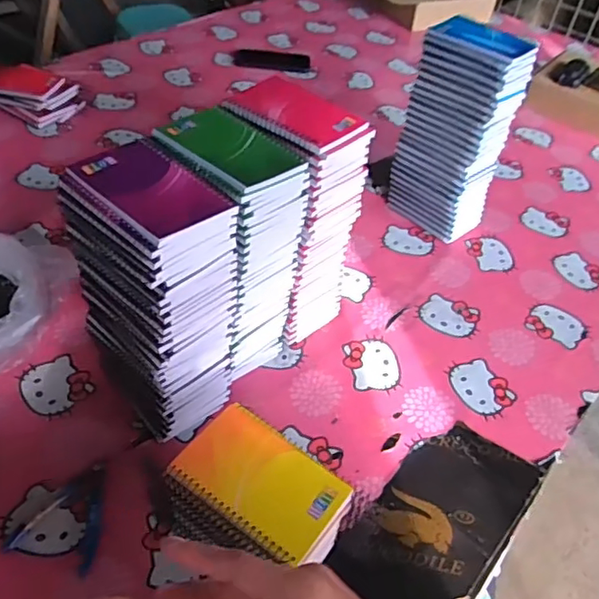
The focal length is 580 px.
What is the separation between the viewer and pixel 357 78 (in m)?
1.364

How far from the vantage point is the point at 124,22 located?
7.603ft

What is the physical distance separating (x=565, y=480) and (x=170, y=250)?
1.591 meters

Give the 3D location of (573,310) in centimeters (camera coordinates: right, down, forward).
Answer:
(41.0, 1.7, 86.9)

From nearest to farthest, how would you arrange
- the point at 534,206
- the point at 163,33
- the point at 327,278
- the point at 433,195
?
the point at 327,278, the point at 433,195, the point at 534,206, the point at 163,33

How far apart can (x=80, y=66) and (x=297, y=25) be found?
590mm

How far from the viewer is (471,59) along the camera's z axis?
802 mm

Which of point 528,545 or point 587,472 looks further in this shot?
point 587,472

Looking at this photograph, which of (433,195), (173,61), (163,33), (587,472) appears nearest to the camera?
(433,195)

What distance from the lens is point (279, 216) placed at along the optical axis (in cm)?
57.2

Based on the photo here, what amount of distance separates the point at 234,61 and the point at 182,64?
11.7 centimetres

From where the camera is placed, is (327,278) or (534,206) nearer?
(327,278)

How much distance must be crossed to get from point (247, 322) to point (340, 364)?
166mm

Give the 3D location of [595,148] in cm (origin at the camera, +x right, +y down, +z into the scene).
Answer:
(62.6, -31.8, 124.2)

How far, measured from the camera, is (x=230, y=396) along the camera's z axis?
685 millimetres

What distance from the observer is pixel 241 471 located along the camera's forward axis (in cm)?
46.7

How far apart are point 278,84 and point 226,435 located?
1.272ft

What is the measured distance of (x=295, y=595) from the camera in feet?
0.983

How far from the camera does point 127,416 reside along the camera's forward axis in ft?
2.151

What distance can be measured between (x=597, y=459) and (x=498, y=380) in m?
1.247

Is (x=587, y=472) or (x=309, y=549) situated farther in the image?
(x=587, y=472)

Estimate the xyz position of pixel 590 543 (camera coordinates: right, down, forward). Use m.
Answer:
(0.799, 0.670, 1.562)

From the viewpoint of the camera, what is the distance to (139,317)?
0.528 m
